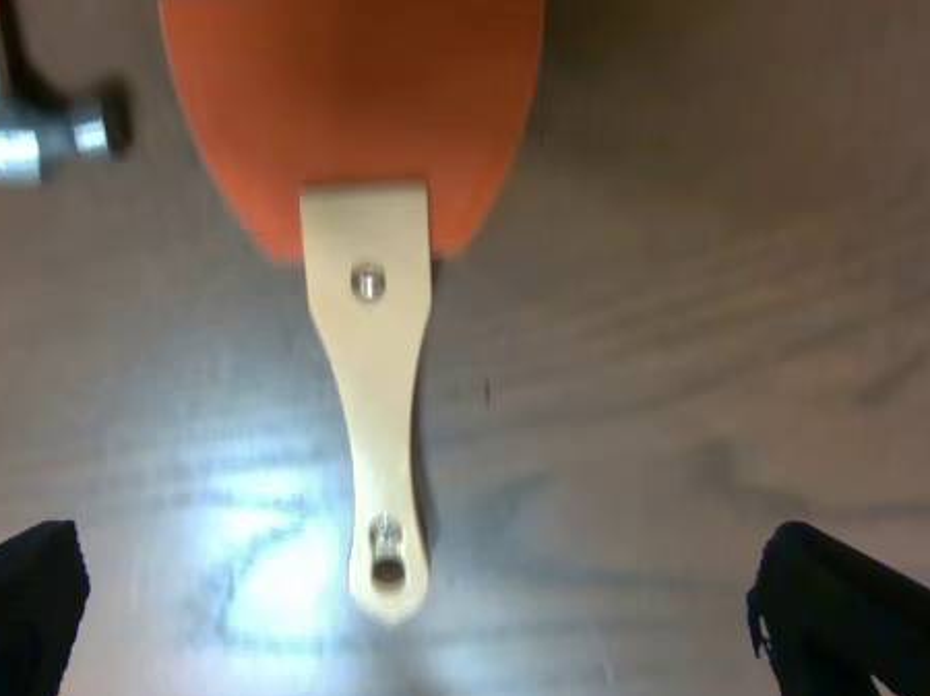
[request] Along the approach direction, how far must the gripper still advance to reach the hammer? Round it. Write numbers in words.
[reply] Eleven centimetres
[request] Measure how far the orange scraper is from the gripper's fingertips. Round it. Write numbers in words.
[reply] Thirteen centimetres
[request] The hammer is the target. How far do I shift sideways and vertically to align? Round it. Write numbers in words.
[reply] Left ten centimetres, then up four centimetres
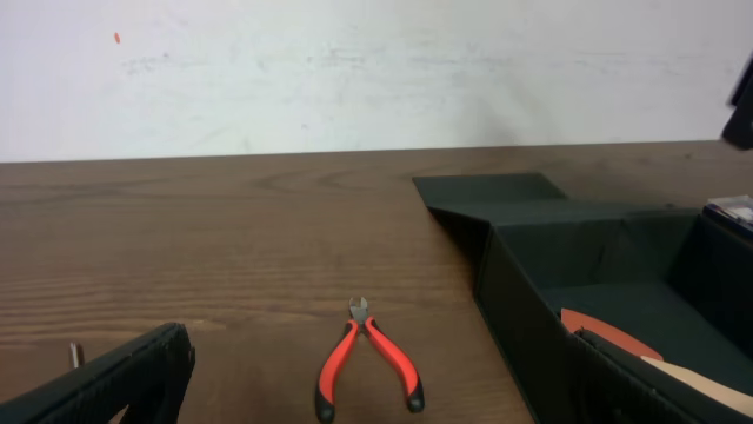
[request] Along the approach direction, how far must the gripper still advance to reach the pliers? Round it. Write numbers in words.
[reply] Seventeen centimetres
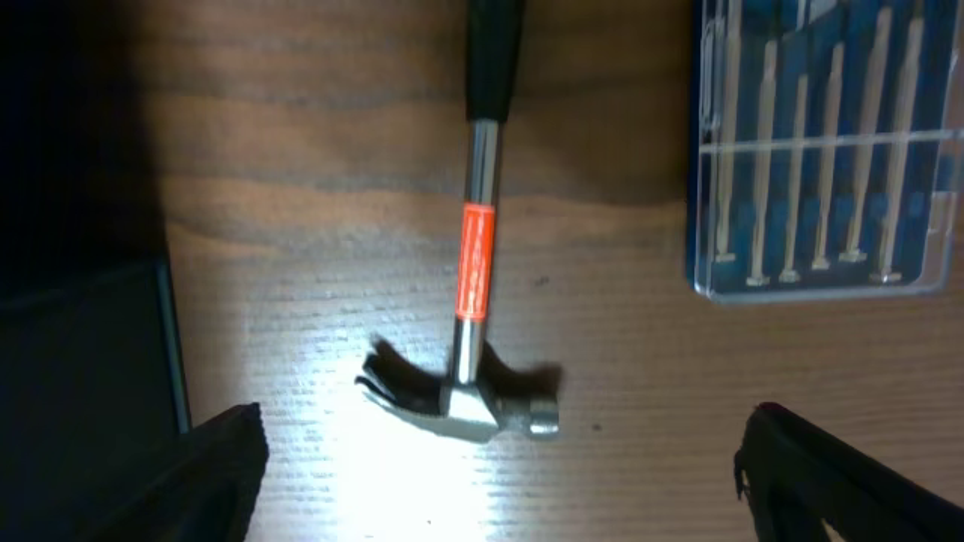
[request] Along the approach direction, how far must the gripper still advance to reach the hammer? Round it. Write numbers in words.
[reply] Five centimetres
